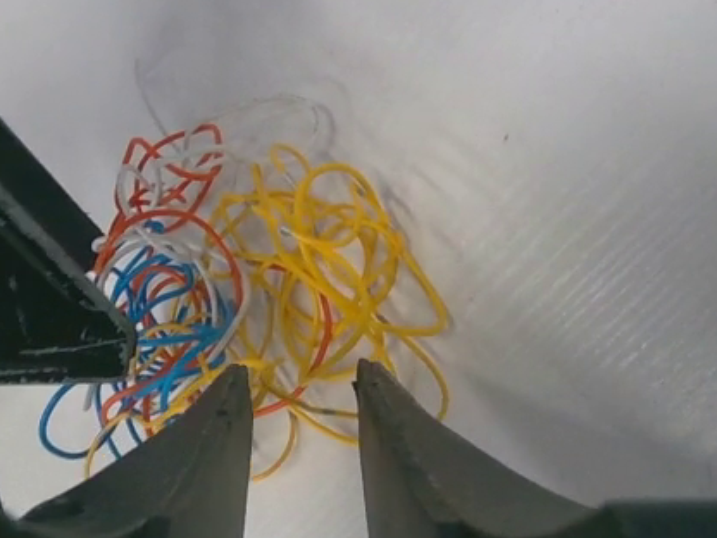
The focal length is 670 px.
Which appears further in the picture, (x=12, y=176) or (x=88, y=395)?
(x=88, y=395)

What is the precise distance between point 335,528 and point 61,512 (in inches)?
4.57

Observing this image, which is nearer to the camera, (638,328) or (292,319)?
(638,328)

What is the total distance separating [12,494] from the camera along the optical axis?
10.37 inches

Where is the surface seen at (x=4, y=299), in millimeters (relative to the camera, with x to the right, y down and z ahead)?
(-64, 5, 117)

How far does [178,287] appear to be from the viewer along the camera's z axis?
0.21 metres

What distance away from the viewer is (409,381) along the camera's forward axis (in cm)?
16.9

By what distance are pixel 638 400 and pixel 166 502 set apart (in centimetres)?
10.2

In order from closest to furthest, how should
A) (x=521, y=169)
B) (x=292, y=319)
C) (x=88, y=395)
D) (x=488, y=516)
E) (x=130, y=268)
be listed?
(x=488, y=516) → (x=521, y=169) → (x=292, y=319) → (x=130, y=268) → (x=88, y=395)

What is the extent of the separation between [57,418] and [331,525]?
138 mm

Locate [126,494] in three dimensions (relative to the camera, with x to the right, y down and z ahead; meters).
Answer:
(-0.027, 0.026, 0.076)

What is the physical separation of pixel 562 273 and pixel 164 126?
0.16 metres

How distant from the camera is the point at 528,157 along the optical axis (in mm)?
163

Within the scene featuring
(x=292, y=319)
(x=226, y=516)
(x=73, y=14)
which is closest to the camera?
(x=226, y=516)

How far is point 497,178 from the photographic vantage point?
16.7 centimetres

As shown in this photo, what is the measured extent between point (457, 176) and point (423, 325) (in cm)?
3.8

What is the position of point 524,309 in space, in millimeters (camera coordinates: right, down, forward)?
(38, 9, 156)

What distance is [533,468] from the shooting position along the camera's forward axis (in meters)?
0.15

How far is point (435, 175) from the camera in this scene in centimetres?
17.7

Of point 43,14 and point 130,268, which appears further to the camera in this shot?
point 43,14

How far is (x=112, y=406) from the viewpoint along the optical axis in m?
0.23

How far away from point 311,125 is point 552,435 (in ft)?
0.37

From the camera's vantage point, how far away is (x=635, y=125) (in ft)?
0.49
